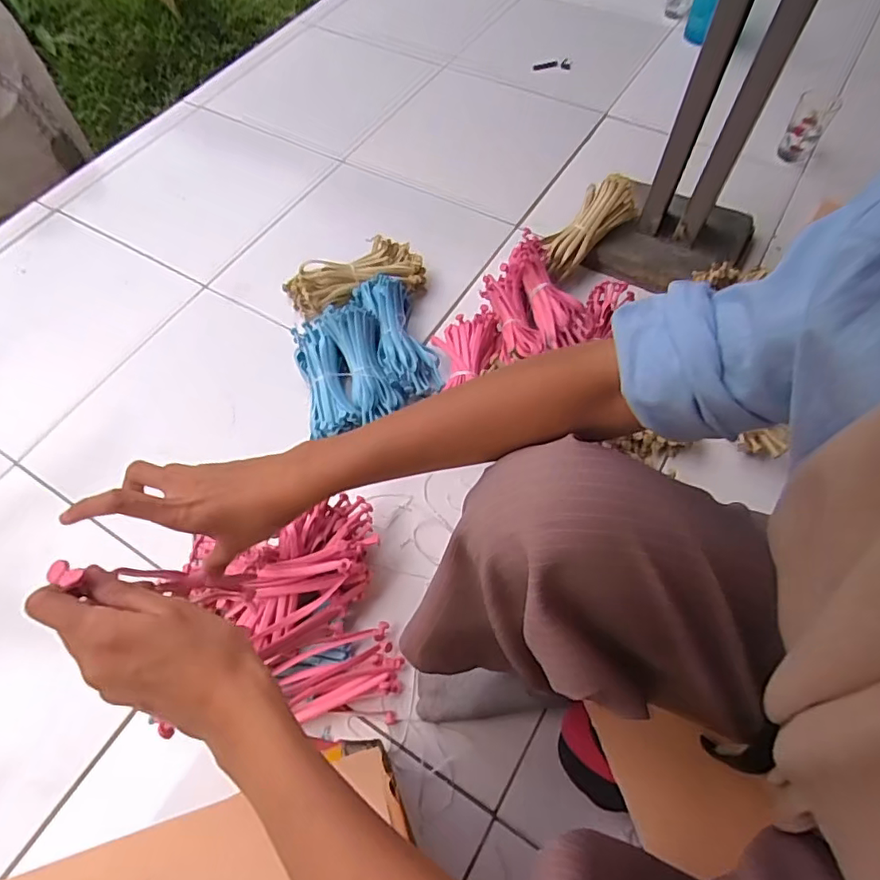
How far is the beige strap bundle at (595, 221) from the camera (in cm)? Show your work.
Edge pixels: (547, 262), (634, 183)
True size ~ 19.2 cm
Size in pixels = sqrt((634 - 547)**2 + (262 - 183)**2) = 118 px
Focal length ~ 550 px
Depth = focal length * true size / size in pixels = 550 * 19.2 / 118 = 89.5 cm
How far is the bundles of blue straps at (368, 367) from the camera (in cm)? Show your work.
Edge pixels: (309, 417), (439, 358)
True size ~ 21.2 cm
Size in pixels = sqrt((439 - 309)**2 + (417 - 358)**2) = 143 px
Depth = focal length * true size / size in pixels = 550 * 21.2 / 143 = 81.5 cm
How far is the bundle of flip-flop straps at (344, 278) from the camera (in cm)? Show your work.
Edge pixels: (284, 292), (422, 258)
True size ~ 23.6 cm
Size in pixels = sqrt((422 - 284)**2 + (292 - 258)**2) = 142 px
Depth = focal length * true size / size in pixels = 550 * 23.6 / 142 = 91.4 cm
